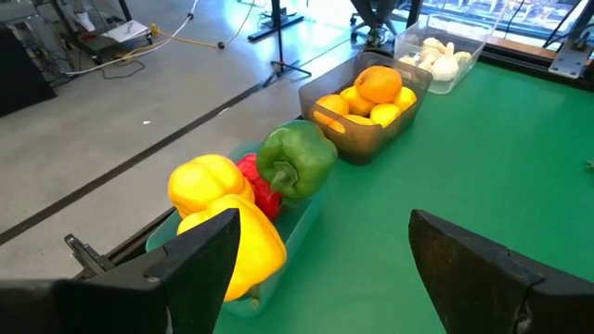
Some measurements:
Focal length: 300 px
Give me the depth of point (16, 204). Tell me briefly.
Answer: It's 5.0 ft away.
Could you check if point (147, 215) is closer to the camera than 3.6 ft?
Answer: No
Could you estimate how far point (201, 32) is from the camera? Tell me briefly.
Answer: Maybe 9.5 ft.
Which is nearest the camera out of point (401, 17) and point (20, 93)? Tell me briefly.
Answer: Closer: point (20, 93)
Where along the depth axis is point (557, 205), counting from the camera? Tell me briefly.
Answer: 1.3 ft from the camera.
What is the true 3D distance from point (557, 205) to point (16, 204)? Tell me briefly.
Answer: roughly 6.9 ft
